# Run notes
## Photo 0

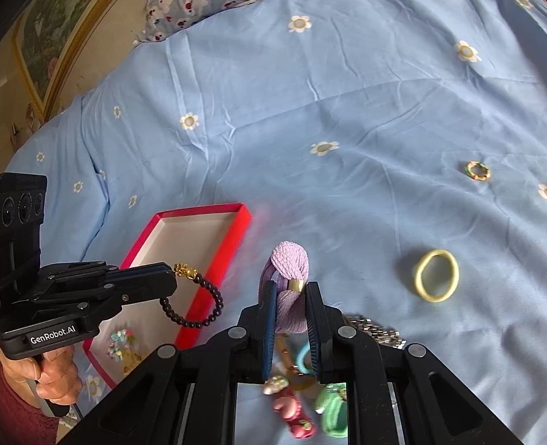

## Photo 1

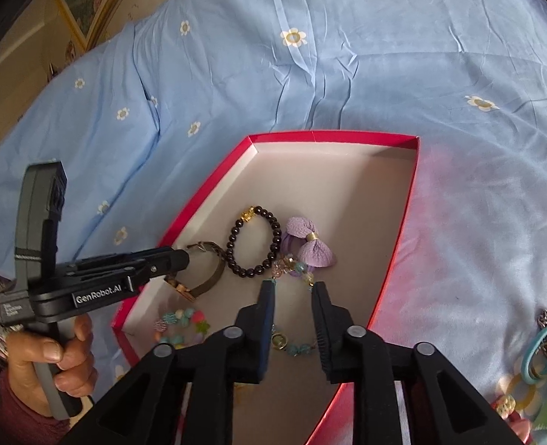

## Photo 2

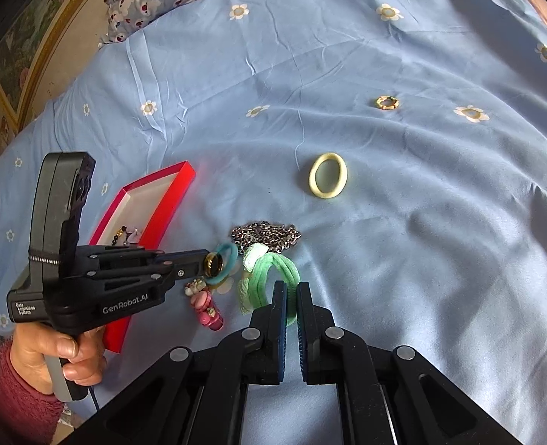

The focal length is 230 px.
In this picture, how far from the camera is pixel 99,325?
roughly 0.093 m
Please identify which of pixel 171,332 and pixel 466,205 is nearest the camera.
pixel 466,205
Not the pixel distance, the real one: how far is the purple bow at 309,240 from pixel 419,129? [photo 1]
roughly 0.165 m
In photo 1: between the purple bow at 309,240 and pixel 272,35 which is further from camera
pixel 272,35
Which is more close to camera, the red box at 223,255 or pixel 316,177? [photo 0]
the red box at 223,255
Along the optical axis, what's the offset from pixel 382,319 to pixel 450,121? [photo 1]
roughly 0.059 m
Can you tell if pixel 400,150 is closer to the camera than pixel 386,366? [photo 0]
no
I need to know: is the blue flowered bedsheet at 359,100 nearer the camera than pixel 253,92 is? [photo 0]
yes
